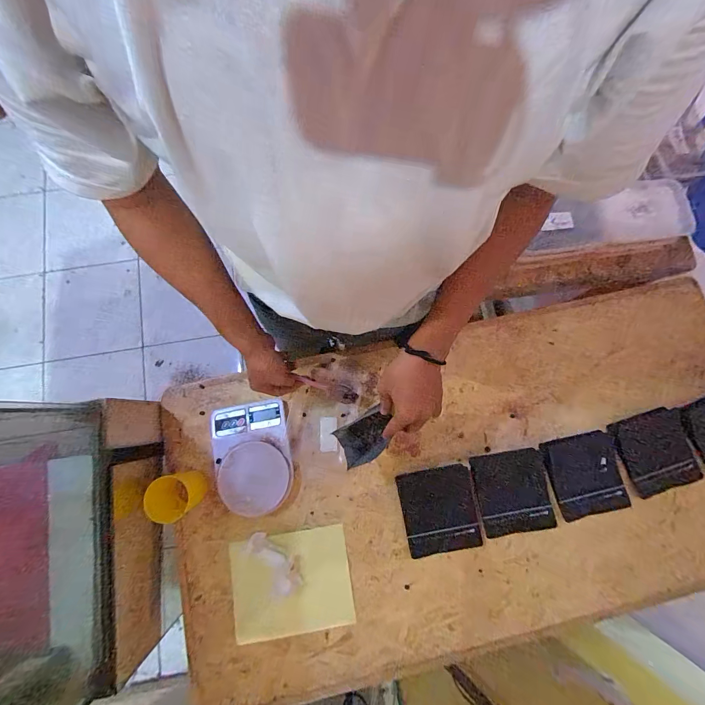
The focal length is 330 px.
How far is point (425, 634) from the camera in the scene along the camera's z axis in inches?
23.26

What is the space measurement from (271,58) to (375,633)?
2.538 feet

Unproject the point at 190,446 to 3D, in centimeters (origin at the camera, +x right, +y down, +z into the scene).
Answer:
(-30.9, 17.9, 63.5)

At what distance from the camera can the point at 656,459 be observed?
659 millimetres

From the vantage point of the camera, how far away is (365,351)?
67.4 centimetres

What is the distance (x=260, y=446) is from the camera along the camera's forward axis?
620 mm

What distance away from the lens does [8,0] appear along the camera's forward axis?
0.139m

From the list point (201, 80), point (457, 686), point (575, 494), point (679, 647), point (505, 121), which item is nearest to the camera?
point (201, 80)

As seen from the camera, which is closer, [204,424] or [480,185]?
[480,185]

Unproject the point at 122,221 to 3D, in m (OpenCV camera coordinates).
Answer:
(-0.261, -0.148, 0.377)

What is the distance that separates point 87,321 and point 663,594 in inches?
77.17

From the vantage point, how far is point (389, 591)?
1.979 ft

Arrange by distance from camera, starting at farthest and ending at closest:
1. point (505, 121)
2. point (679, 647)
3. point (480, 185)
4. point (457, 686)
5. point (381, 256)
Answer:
point (679, 647)
point (457, 686)
point (381, 256)
point (480, 185)
point (505, 121)

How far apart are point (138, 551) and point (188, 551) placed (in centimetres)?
8.5

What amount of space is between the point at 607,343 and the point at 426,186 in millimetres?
689

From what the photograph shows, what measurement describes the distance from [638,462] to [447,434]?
1.249ft

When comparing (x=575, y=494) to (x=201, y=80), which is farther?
(x=575, y=494)

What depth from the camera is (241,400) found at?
655 millimetres

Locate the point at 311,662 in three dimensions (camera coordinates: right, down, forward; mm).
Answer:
(-71, 540, 579)

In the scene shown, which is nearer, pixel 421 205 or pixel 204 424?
pixel 421 205

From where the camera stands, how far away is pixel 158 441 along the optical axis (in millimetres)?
631

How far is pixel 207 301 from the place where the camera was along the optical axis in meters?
0.454

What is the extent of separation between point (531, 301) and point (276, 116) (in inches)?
26.34
